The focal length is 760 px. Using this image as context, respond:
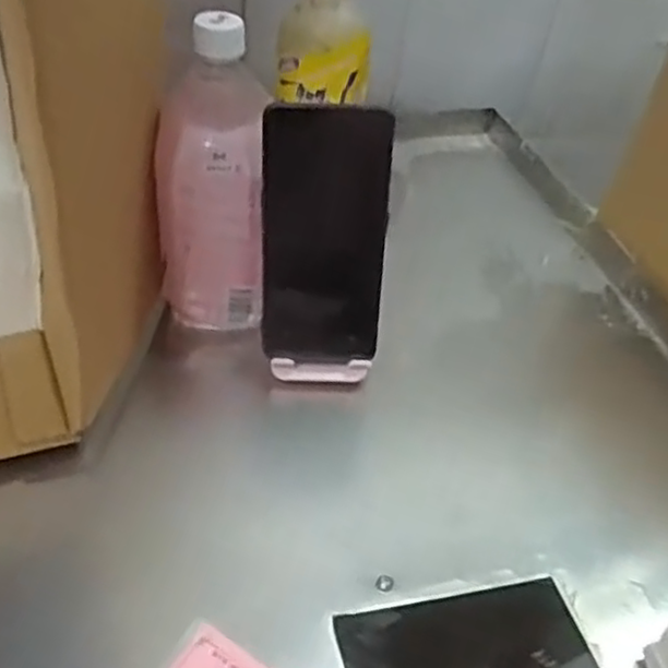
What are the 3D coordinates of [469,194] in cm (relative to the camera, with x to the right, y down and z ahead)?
(12.2, -12.4, 69.3)

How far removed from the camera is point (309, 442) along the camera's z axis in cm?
51.6

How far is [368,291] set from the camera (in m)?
0.49

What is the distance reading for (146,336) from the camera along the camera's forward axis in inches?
20.96

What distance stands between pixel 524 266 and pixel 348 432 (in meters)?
0.22

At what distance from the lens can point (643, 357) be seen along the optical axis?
559 millimetres

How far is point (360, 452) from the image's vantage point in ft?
1.69

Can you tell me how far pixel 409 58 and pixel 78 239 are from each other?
0.48m

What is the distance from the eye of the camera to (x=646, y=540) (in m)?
0.47

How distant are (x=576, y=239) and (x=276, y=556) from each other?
374 millimetres

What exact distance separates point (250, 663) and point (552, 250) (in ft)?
1.43

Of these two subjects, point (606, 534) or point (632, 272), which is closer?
point (606, 534)

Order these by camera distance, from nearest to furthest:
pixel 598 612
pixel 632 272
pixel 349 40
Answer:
pixel 598 612
pixel 349 40
pixel 632 272

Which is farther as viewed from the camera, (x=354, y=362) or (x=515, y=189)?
(x=515, y=189)

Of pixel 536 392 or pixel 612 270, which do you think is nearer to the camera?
pixel 536 392

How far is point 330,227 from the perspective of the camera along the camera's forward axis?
47.4cm

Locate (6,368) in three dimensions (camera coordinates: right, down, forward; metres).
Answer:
(-0.204, 0.022, 0.467)

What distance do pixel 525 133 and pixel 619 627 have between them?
0.56m

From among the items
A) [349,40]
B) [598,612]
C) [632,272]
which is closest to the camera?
[598,612]

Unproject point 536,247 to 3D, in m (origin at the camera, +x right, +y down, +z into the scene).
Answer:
(0.171, -0.072, 0.651)

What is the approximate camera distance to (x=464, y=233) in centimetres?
64.4

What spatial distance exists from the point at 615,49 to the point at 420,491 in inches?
21.80

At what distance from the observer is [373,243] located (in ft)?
1.57
